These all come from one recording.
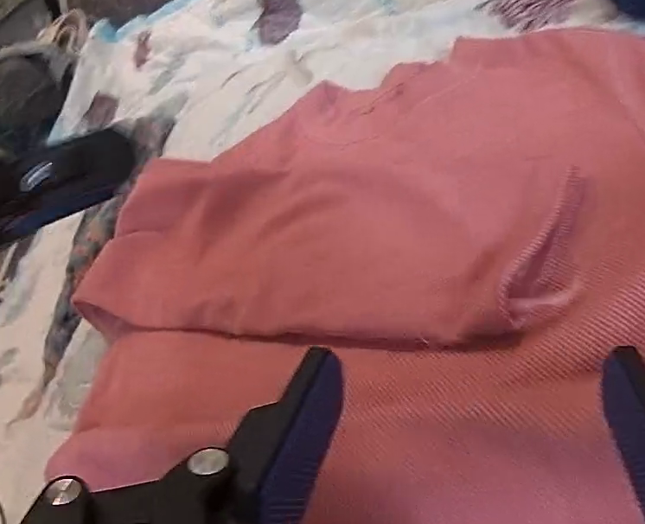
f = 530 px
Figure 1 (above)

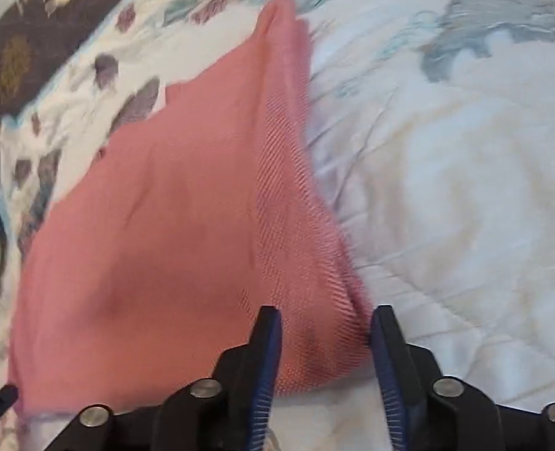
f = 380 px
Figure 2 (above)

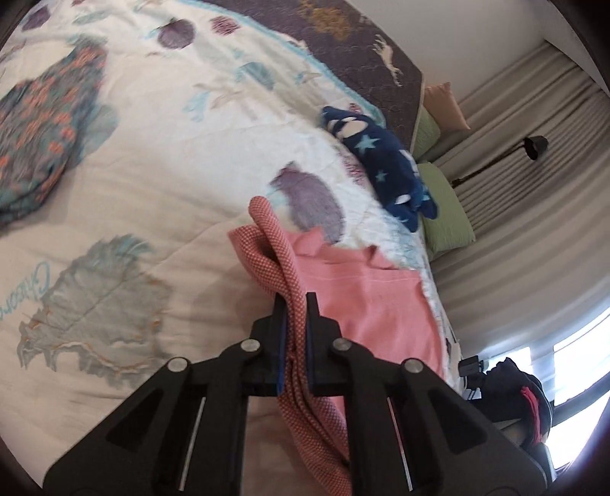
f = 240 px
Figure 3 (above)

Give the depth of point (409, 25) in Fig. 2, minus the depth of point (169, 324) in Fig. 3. 74 mm
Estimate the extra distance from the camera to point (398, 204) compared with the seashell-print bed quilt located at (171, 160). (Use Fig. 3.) 239 mm
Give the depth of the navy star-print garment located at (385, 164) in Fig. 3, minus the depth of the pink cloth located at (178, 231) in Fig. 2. 207 mm
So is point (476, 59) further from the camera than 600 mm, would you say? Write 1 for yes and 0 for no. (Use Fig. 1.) 0
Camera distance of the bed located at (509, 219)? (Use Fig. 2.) 122 mm
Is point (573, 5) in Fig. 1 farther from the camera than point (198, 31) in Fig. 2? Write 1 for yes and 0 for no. 0
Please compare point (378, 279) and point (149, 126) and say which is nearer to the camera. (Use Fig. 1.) point (378, 279)
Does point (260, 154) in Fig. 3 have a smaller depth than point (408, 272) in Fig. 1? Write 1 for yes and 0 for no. 0
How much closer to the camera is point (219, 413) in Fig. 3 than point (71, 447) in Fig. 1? 220 mm
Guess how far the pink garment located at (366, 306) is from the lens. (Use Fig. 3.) 238 mm
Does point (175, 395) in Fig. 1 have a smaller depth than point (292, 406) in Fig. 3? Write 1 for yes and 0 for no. 0
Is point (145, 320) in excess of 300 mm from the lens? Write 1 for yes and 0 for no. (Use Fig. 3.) 0
